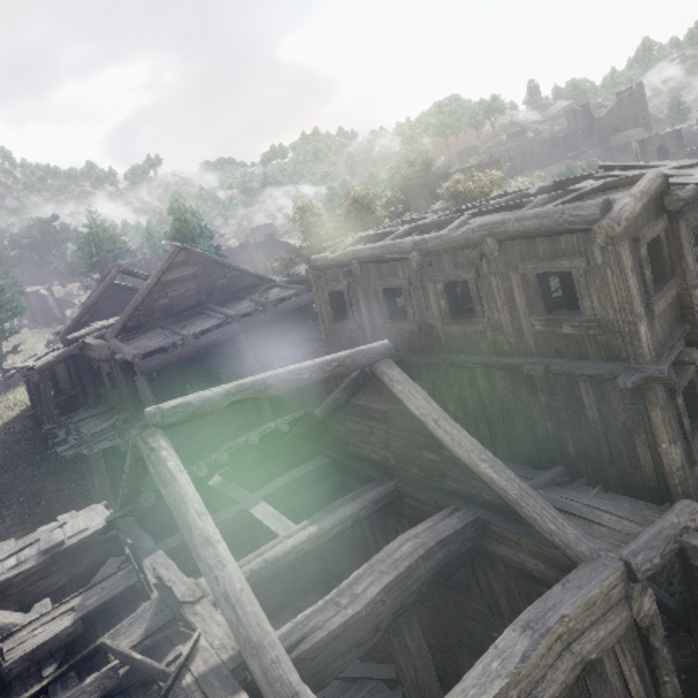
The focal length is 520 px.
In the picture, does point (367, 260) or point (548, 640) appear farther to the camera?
point (367, 260)

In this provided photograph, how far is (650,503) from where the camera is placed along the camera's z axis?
32.3ft

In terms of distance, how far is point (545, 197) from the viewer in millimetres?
11754

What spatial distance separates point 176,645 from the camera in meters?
7.88

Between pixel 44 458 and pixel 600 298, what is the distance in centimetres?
2448

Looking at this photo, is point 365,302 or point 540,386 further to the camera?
point 365,302

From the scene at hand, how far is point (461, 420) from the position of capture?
43.5ft

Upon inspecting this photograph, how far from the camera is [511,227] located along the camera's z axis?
33.7 ft

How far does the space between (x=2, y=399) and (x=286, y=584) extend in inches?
1042

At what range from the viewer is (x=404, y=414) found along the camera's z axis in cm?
1068

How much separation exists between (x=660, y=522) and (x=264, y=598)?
1045cm

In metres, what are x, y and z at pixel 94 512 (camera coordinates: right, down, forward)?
(-6.65, 4.18, 13.58)

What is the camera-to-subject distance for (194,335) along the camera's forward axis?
20.8m

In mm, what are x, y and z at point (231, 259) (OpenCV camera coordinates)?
(-15524, -11982, 65971)

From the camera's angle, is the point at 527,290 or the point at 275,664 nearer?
the point at 275,664

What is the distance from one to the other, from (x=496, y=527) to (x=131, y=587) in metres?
6.21

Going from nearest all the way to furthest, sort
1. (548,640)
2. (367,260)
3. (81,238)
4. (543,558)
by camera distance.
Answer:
(548,640) < (543,558) < (367,260) < (81,238)

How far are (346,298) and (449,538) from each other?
25.0 ft

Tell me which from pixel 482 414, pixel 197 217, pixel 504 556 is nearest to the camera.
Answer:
pixel 504 556

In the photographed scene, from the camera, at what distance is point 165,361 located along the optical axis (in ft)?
65.0

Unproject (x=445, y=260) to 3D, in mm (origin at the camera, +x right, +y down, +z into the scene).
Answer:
(2170, -2080, 11912)

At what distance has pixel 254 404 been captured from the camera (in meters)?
24.9

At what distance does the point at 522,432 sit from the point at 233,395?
6530 millimetres
